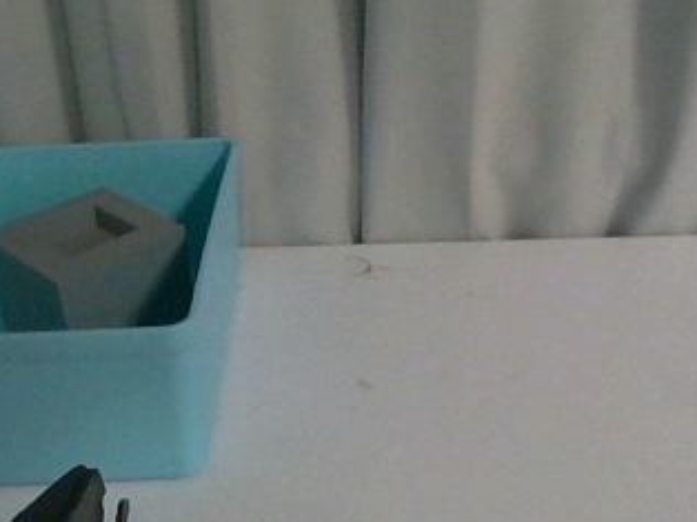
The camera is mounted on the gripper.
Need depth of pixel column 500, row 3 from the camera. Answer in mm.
about 580mm

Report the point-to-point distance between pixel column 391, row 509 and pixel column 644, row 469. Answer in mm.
about 139mm

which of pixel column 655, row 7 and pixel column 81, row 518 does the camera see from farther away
pixel column 655, row 7

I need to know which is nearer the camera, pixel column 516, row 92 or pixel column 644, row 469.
pixel column 644, row 469

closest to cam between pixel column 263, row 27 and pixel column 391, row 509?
pixel column 391, row 509

